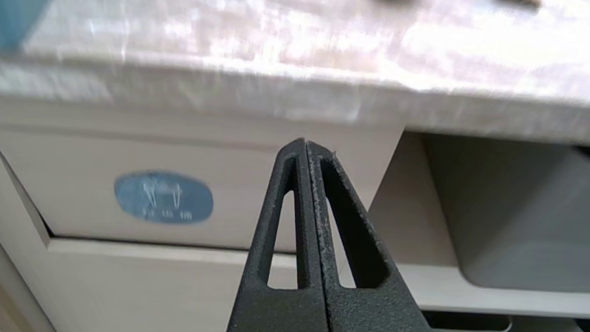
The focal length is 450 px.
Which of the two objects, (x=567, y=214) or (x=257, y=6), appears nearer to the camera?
(x=257, y=6)

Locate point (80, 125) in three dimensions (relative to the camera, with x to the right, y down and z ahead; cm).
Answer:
(-17.9, -3.4, 36.1)

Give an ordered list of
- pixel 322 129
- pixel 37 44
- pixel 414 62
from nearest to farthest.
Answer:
pixel 37 44
pixel 414 62
pixel 322 129

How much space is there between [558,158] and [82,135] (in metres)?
0.484

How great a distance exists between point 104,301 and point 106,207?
0.210 metres

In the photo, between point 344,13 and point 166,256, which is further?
point 166,256

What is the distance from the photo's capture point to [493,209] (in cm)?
62.2

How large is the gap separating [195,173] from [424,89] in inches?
8.71

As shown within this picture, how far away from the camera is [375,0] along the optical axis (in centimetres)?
35.3

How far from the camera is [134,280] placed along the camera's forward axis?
0.558 meters

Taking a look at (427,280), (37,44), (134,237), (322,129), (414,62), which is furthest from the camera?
(427,280)

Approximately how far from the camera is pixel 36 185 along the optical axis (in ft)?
1.409

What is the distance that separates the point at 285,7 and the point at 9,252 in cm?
43.7

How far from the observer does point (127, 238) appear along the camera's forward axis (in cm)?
51.6

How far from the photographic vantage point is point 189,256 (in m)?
0.521

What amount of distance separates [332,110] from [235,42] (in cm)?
7.8

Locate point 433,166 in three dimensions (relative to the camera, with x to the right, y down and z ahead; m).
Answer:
(0.250, 0.001, 0.828)

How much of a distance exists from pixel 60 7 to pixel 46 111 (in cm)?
10.6

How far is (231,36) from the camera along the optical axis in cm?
28.4

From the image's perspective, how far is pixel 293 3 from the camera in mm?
328

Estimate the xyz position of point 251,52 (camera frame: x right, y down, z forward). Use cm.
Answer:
(-2.8, -7.0, 27.6)

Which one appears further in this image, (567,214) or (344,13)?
(567,214)

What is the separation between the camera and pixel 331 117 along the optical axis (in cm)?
31.1
